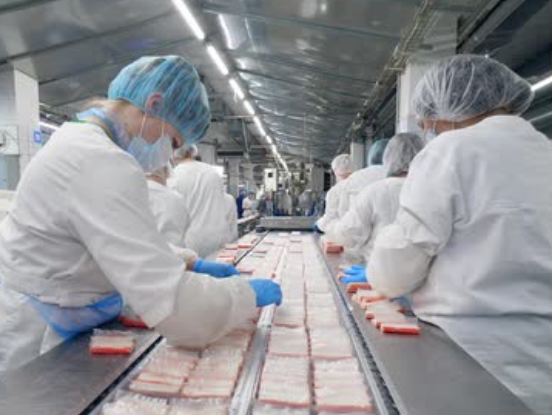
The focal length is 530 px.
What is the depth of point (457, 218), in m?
1.42
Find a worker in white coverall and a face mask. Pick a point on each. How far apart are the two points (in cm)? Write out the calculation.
Worker in white coverall: pixel (498, 241), depth ~ 134.3 cm
Face mask: pixel (150, 150), depth ~ 153.5 cm
Offset across the image ~ 94.6 cm
Depth offset = 153.5 - 134.3 = 19.2 cm
Straight-line distance = sqrt(offset across the image**2 + depth offset**2) = sqrt(94.6**2 + 19.2**2) = 96.5 cm
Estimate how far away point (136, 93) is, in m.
1.45
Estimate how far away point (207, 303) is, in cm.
125.7
